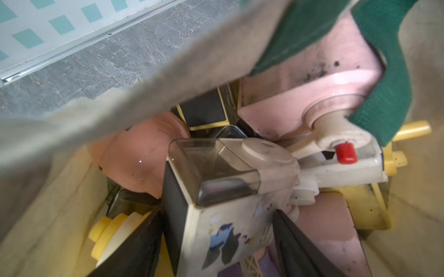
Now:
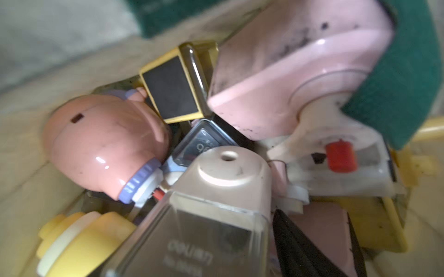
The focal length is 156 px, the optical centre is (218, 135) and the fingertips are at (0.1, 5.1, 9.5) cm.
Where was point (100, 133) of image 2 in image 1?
[149, 139]
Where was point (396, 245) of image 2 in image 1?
[383, 223]
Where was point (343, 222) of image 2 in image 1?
[345, 207]
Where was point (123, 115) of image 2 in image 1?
[162, 123]
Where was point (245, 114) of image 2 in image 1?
[267, 121]
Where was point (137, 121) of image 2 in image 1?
[174, 127]
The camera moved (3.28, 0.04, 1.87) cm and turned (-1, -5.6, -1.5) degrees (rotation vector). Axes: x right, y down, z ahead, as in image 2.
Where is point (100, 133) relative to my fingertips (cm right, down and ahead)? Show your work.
In image 1: (149, 139)
Lens distortion: small
Without the rotation = (149, 139) rotated by (1, 5.6, 1.5) degrees = (166, 135)
Disparity in x = 166 − 100 = 66 px
Pixels from centre = 166 − 218 = -52 px
Depth = (focal length × move right − pixels from centre × move ahead) / disparity = (156 × 3.28 − (-52) × 1.87) / 66 = (511.68 − (-97.24)) / 66 = 608.92 / 66 = 9.2 cm
Right of the camera = (x − centre x) × depth / focal length = (100 − 218) × 9.2 / 156 = -7.0 cm
Down from the camera = (y − centre y) × depth / focal length = (133 − 135) × 9.2 / 156 = -0.1 cm
Offset = (right, down, depth) − fingertips = (-7.0, -0.1, 9.2) − (0.1, 5.1, 9.5) = (-7.1, -5.2, -0.3) cm
Between the fingers? no
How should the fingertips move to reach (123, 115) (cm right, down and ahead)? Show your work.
In image 1: (162, 123)
Lens distortion: small
Without the rotation = (162, 123) rotated by (1, 5.6, 1.5) degrees = (179, 119)
Disparity in x = 179 − 123 = 56 px
Pixels from centre = 179 − 218 = -39 px
Depth = (focal length × move right − pixels from centre × move ahead) / disparity = (156 × 3.28 − (-39) × 1.87) / 56 = (511.68 − (-72.93)) / 56 = 584.61 / 56 = 10.4 cm
Right of the camera = (x − centre x) × depth / focal length = (123 − 218) × 10.4 / 156 = -6.3 cm
Down from the camera = (y − centre y) × depth / focal length = (115 − 135) × 10.4 / 156 = -1.3 cm
Offset = (right, down, depth) − fingertips = (-6.3, -1.3, 10.4) − (0.1, 5.1, 9.5) = (-6.4, -6.4, 0.9) cm
Between the fingers? no
